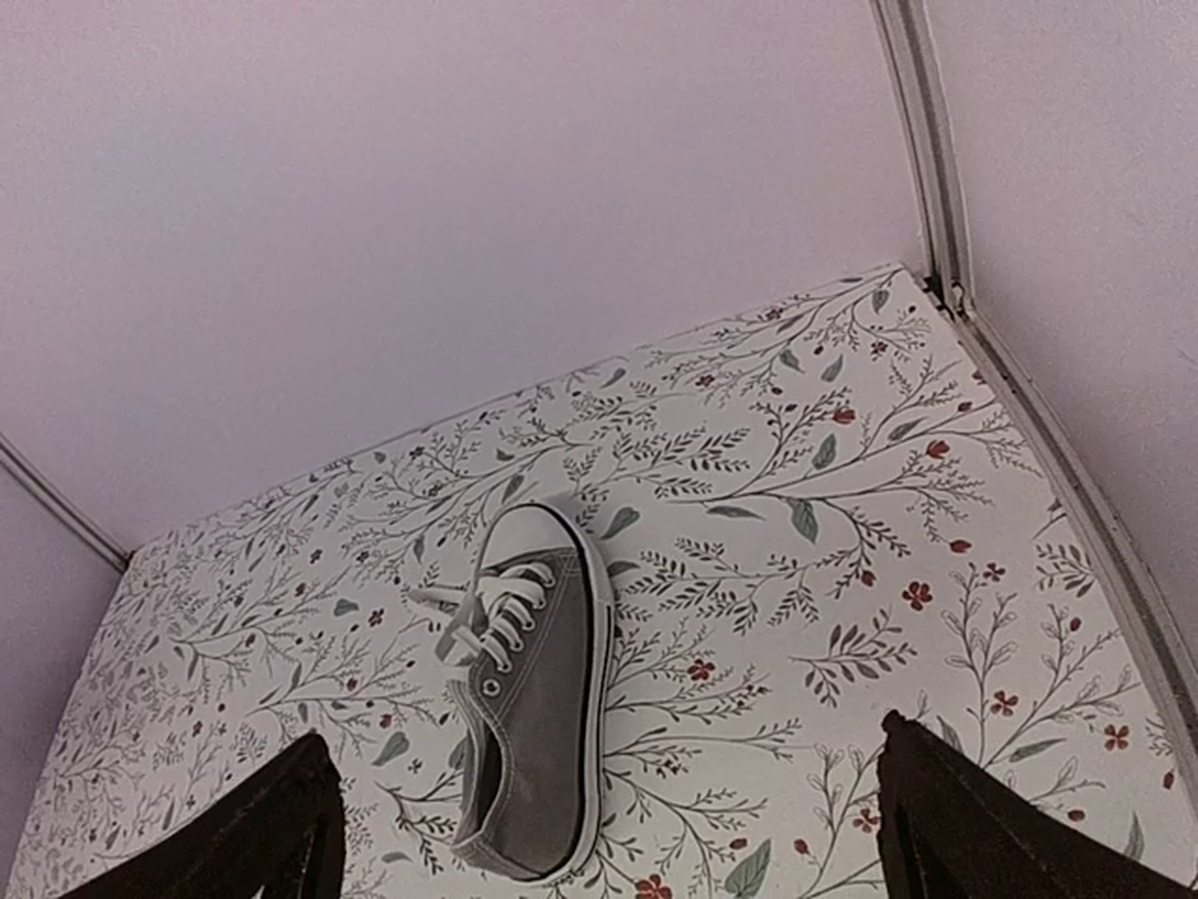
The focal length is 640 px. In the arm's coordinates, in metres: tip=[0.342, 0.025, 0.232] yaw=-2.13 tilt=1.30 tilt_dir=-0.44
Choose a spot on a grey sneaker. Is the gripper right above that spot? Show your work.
Grey sneaker: at (526, 645)
Going straight down, the gripper lands at: (809, 895)
Offset right in the picture ≈ -0.124 m
Offset up in the picture ≈ 0.147 m
Picture right, in the arm's axes = (cos(yaw), sin(yaw)) = (cos(-2.13), sin(-2.13)) = (-0.531, -0.848)
Picture up, in the arm's axes = (-sin(yaw), cos(yaw)) = (0.848, -0.531)
Move = offset right × picture right + offset up × picture up = -0.124 × (-0.531, -0.848) + 0.147 × (0.848, -0.531) = (0.191, 0.027) m
Goal = tip + move = (0.342, 0.025) + (0.191, 0.027) = (0.533, 0.052) m
Distance to move = √(0.191² + 0.027²) = 0.193 m
Lined up (within 0.02 m)? 0.193 ≥ 0.02, so no
